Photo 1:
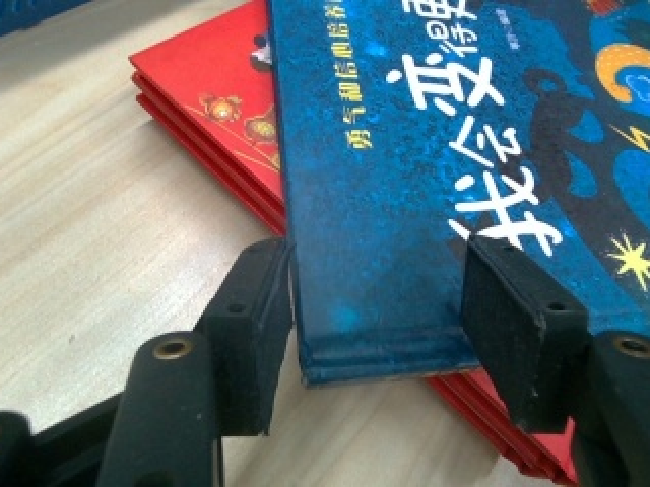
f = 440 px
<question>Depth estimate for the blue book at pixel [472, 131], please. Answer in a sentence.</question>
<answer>Relative to the camera, the blue book at pixel [472, 131] sits at a depth of 5.3 inches.</answer>
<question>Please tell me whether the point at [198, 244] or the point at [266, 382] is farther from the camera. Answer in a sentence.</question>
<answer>Looking at the point at [198, 244] and the point at [266, 382], the one further back is the point at [198, 244].</answer>
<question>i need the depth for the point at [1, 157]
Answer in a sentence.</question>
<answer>From where the picture was taken, the point at [1, 157] is about 5.8 inches away.</answer>
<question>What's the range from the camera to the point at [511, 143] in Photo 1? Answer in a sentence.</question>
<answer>From where the picture was taken, the point at [511, 143] in Photo 1 is about 5.3 inches away.</answer>
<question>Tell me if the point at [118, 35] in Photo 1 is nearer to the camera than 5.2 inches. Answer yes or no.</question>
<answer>No</answer>
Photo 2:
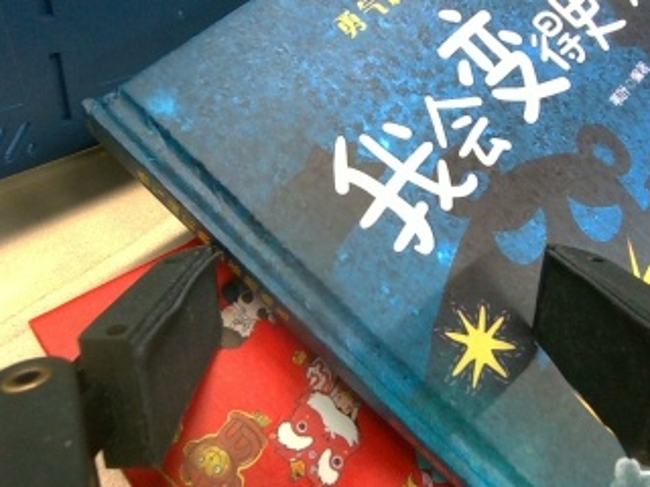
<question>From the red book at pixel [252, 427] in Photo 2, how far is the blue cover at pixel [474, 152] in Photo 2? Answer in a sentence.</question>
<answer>The 3D distance between the red book at pixel [252, 427] in Photo 2 and the blue cover at pixel [474, 152] in Photo 2 comes to 3.1 inches.</answer>
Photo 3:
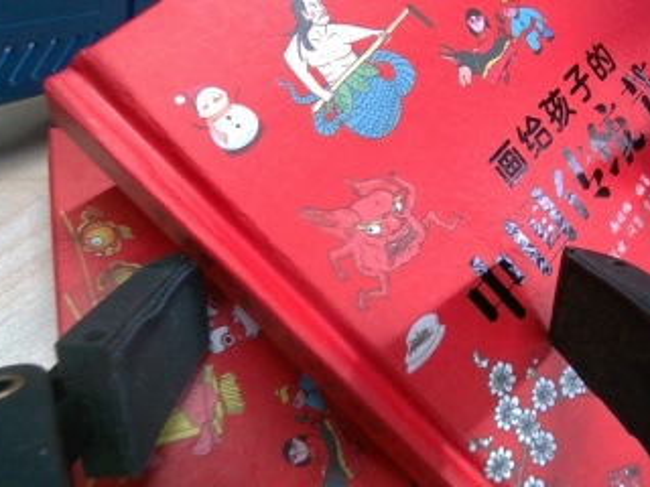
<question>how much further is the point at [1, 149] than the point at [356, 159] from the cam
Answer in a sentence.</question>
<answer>The depth of the point at [1, 149] exceeds that of the point at [356, 159] by 1.9 inches.</answer>
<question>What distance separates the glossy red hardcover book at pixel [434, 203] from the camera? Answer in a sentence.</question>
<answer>The glossy red hardcover book at pixel [434, 203] appears at a camera distance of 3.4 inches.</answer>
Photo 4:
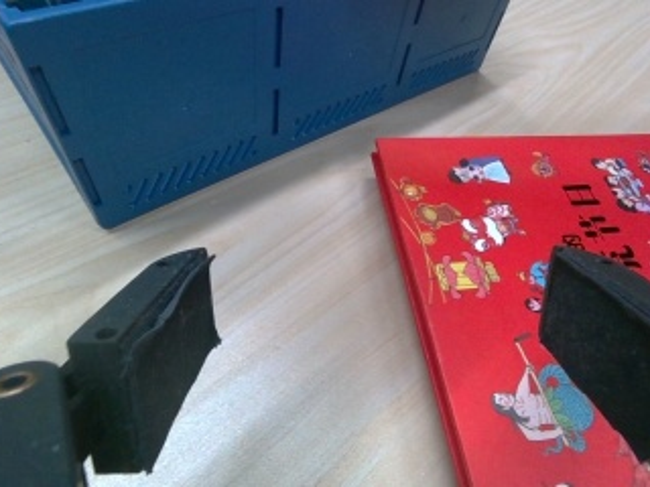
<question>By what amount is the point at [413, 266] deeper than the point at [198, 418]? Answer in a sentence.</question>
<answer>The extra depth of the point at [413, 266] over the point at [198, 418] is 0.9 inches.</answer>
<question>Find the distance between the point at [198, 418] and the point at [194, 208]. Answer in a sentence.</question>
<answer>distance from the point at [198, 418] to the point at [194, 208] is roughly 3.6 inches</answer>
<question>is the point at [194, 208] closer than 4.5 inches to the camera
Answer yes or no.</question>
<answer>No</answer>
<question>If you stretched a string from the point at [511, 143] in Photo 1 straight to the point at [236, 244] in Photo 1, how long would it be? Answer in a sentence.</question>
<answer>The distance of the point at [511, 143] in Photo 1 from the point at [236, 244] in Photo 1 is about 3.7 inches.</answer>
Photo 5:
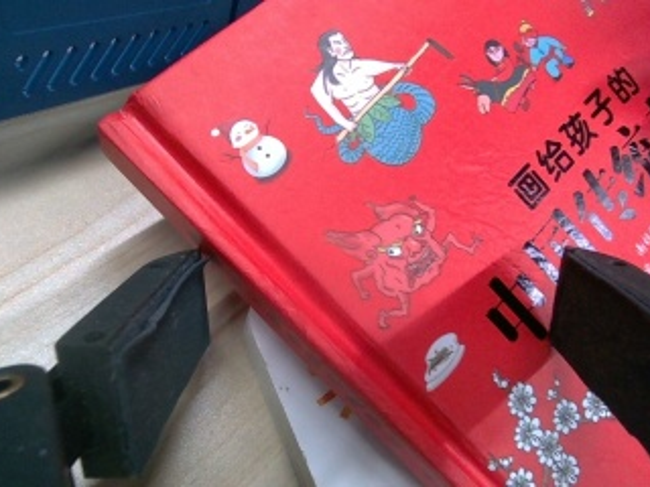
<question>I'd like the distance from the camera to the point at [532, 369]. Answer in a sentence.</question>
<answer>The point at [532, 369] has a depth from the camera of 3.6 inches.</answer>
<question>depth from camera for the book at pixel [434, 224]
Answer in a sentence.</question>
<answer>The distance from the camera to the book at pixel [434, 224] comes out to 3.6 inches.</answer>
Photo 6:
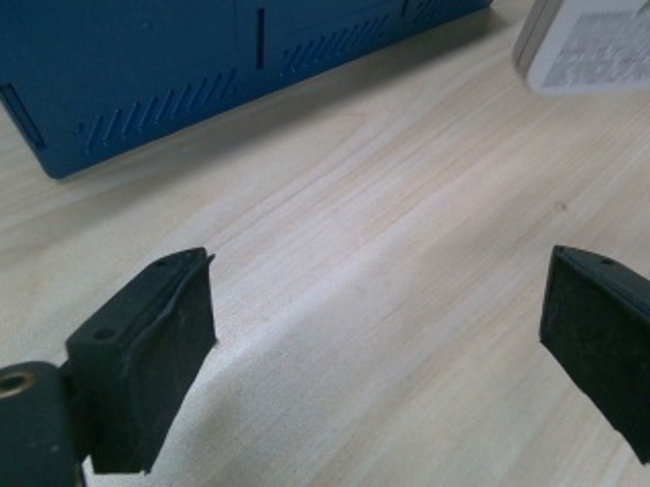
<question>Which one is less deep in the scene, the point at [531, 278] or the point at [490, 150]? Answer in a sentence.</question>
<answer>Looking at the point at [531, 278] and the point at [490, 150], what sits nearer the lens is the point at [531, 278].</answer>
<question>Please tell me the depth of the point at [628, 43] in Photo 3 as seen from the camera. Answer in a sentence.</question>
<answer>Along the camera's viewing axis, the point at [628, 43] in Photo 3 is 4.8 inches out.</answer>
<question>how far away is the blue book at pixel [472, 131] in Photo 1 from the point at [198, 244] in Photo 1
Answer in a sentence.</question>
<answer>As the crow flies, the point at [198, 244] in Photo 1 to the blue book at pixel [472, 131] in Photo 1 is 3.7 inches.</answer>
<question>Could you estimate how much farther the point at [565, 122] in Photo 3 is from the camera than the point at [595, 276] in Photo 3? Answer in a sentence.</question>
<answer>The point at [565, 122] in Photo 3 is more remote from the camera than the point at [595, 276] in Photo 3 by 1.4 inches.</answer>
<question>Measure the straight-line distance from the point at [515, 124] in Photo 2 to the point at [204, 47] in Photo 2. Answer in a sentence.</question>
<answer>Measured point to point, the point at [515, 124] in Photo 2 and the point at [204, 47] in Photo 2 are 3.0 inches apart.</answer>
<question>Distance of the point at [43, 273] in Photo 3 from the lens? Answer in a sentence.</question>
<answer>The scene depth at the point at [43, 273] in Photo 3 is 4.6 inches.</answer>
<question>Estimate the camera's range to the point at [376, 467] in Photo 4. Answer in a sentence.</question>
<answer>Along the camera's viewing axis, the point at [376, 467] in Photo 4 is 5.8 inches out.</answer>
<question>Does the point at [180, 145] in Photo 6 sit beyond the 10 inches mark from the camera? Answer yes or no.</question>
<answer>No</answer>
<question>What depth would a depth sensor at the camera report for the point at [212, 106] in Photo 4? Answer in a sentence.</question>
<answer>As far as I can tell, the point at [212, 106] in Photo 4 is 6.9 inches from the camera.</answer>
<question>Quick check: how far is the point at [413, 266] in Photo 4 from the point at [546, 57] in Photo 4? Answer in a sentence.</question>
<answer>Measured in 3D, the distance from the point at [413, 266] in Photo 4 to the point at [546, 57] in Photo 4 is 9.6 inches.</answer>
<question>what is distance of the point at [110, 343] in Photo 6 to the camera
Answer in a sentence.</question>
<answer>The distance from the camera to the point at [110, 343] in Photo 6 comes out to 2.5 inches.</answer>
